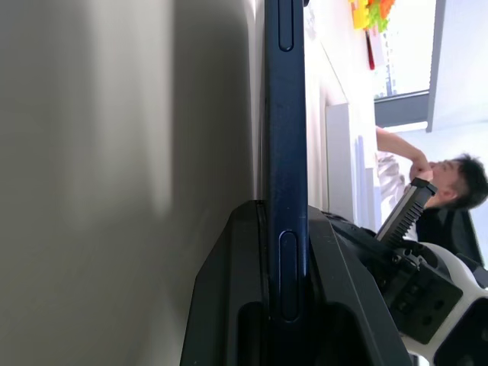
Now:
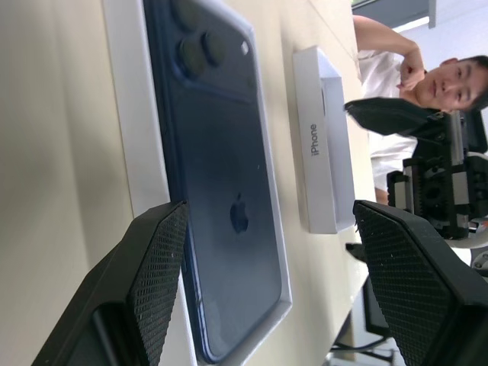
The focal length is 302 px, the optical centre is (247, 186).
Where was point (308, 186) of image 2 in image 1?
hidden
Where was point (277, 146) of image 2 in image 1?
hidden
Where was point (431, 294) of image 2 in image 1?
on the gripper
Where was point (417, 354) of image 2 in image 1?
on the gripper
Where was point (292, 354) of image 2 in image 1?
out of view
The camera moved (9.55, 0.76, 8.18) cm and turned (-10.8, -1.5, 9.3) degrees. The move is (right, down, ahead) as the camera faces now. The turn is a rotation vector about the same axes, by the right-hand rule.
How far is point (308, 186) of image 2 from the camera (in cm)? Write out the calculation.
Same point in image 1: hidden, so can't triangulate
Depth by eye ≈ 29.6 cm
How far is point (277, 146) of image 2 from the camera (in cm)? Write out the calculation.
Same point in image 1: hidden, so can't triangulate
Depth by eye ≈ 24.9 cm
